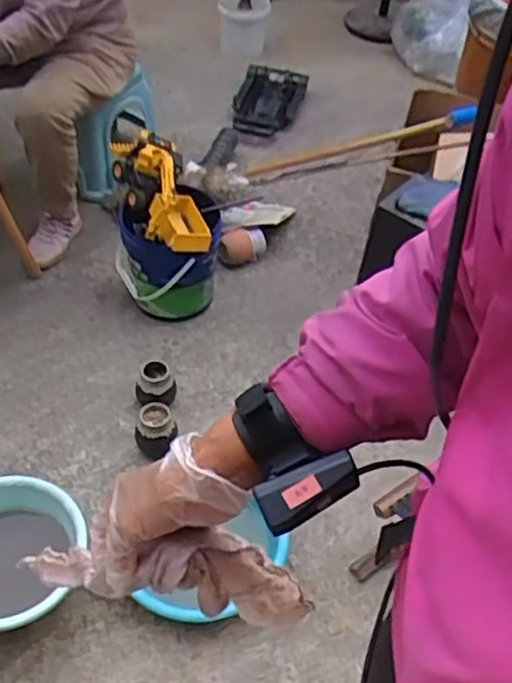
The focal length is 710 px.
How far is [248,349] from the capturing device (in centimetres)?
187.0

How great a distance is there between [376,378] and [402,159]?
1.55m

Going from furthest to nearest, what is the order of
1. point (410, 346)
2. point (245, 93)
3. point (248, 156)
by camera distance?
point (245, 93) → point (248, 156) → point (410, 346)

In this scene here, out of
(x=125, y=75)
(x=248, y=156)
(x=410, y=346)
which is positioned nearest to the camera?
(x=410, y=346)

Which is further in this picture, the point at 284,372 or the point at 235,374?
the point at 235,374

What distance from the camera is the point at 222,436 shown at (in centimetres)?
47.5

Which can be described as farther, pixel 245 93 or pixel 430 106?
pixel 245 93

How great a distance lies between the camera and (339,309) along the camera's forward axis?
0.47 metres

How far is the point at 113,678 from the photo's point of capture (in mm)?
1279

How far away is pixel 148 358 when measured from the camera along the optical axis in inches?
73.56

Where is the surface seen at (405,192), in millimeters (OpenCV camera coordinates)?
(339, -338, 1650)

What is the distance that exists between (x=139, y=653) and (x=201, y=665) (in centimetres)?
12.0

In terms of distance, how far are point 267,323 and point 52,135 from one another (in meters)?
0.74

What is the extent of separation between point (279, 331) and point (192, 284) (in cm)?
26.6

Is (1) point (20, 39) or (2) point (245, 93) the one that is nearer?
(1) point (20, 39)

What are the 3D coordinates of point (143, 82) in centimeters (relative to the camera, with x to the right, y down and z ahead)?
(-37.3, -85.2, 238.9)

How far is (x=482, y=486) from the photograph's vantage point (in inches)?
10.40

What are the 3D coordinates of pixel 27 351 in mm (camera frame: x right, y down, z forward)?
(-599, 26, 1846)

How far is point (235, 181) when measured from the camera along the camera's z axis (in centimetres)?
203.3

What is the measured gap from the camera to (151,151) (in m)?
1.80

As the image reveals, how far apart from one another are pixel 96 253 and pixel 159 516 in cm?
177.0

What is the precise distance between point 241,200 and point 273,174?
0.12 meters

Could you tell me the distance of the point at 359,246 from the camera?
7.160 feet
